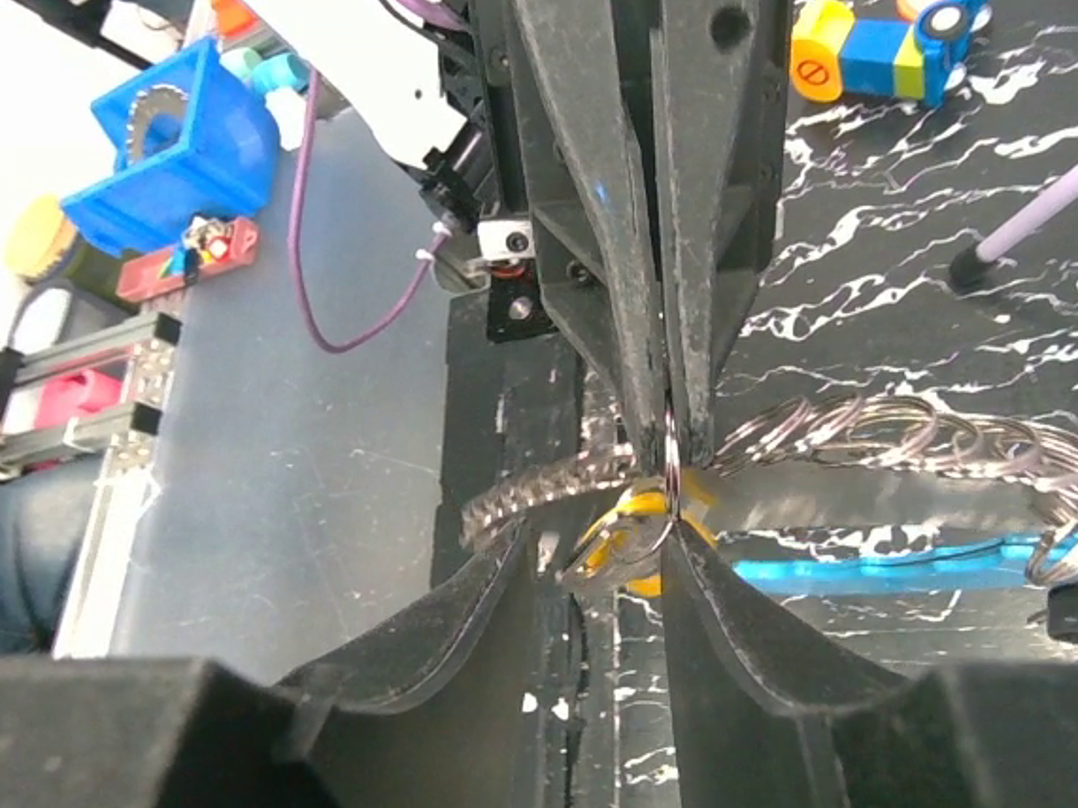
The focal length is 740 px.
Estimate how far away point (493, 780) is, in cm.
9.7
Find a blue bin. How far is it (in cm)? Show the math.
Location: (216, 172)
Edges: (68, 214), (265, 107)
Apparent size = sqrt((265 - 68)^2 + (214 - 107)^2) = 224 px
Actual size ≈ 24.9 cm
Distance from the camera = focal length * actual size / apparent size = 740 * 24.9 / 224 = 82.3 cm
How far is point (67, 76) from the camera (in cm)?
203.8
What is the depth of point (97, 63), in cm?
193.8
